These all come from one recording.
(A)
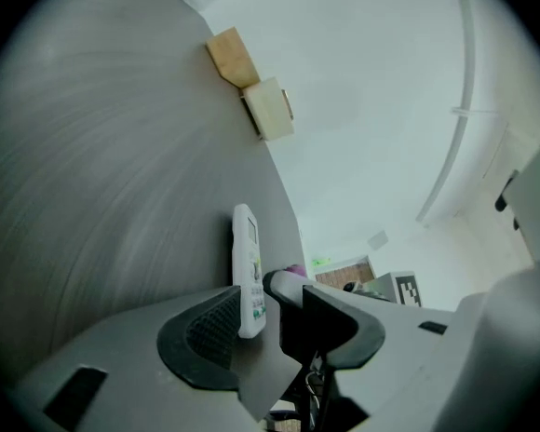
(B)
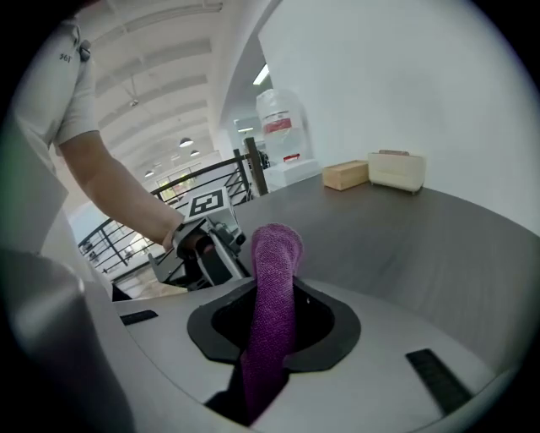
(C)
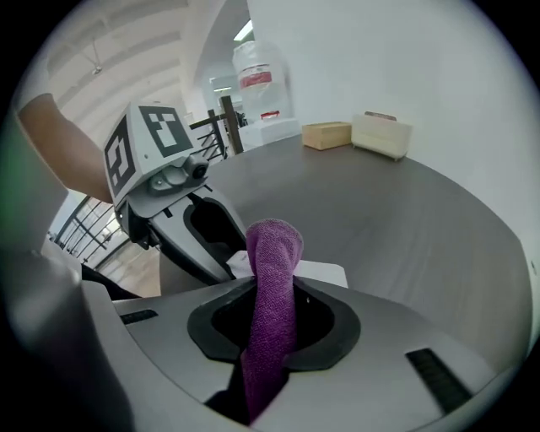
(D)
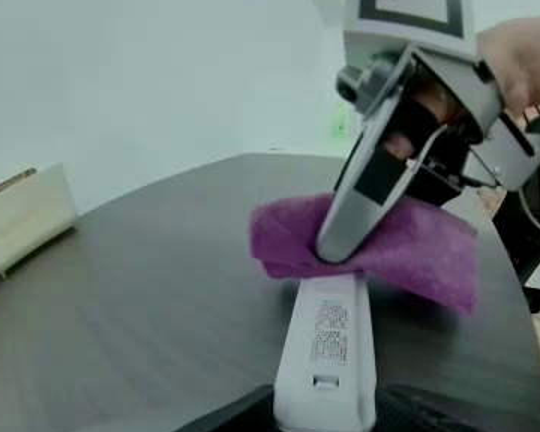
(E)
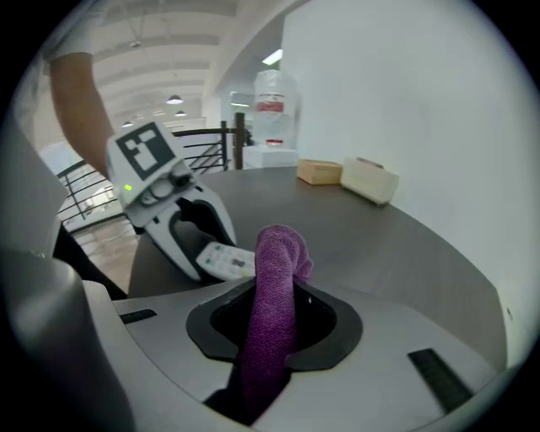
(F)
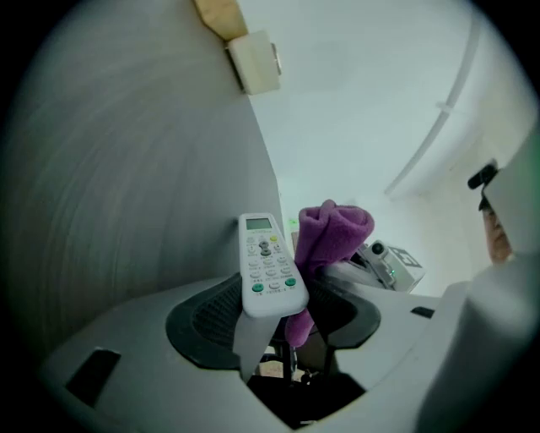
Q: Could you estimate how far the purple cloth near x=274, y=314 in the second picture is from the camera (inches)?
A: 2.9
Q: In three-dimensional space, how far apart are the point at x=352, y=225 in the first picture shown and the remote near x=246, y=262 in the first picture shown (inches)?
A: 48.4
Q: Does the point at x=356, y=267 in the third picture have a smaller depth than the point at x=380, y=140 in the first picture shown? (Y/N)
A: Y
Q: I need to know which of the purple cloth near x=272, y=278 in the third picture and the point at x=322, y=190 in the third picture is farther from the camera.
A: point at x=322, y=190 in the third picture
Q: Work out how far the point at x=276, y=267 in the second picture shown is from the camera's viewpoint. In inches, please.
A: 3.5
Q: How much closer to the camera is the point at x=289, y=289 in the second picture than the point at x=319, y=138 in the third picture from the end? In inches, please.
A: 46.6
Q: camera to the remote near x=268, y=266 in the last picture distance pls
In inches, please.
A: 3.8
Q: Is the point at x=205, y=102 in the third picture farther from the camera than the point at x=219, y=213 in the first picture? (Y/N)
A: Y
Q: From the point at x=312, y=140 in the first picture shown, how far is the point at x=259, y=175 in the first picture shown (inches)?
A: 17.2
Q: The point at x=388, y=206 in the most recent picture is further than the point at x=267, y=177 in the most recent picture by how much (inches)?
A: 32.8
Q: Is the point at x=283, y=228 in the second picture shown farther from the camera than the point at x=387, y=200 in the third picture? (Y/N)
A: N
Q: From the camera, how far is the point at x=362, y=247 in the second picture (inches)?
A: 8.5
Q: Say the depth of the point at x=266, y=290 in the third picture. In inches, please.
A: 3.1
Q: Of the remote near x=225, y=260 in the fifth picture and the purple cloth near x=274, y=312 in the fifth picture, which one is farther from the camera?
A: remote
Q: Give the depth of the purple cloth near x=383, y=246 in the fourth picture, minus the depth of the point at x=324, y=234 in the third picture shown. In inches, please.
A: -2.0
